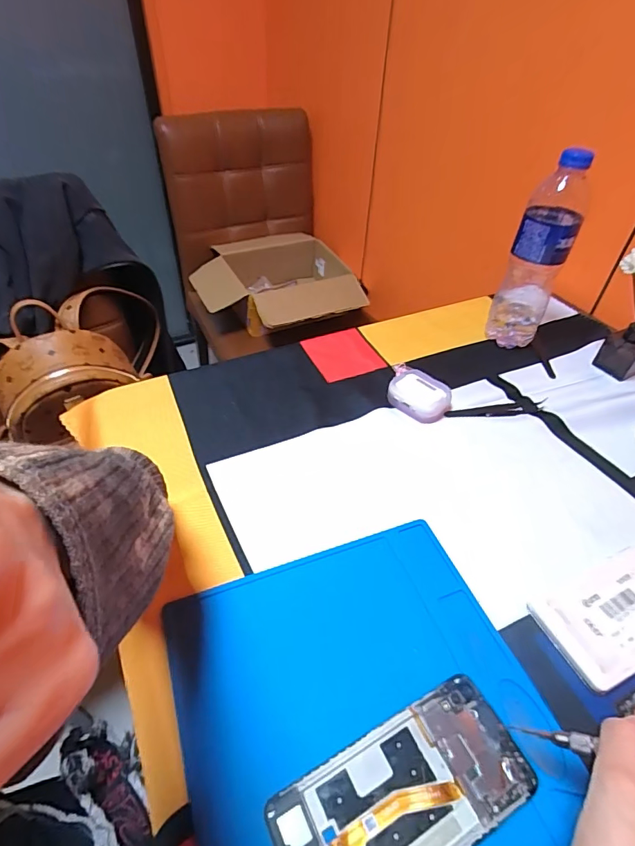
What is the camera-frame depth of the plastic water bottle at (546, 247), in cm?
54.1
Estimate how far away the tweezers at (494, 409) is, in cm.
50.6
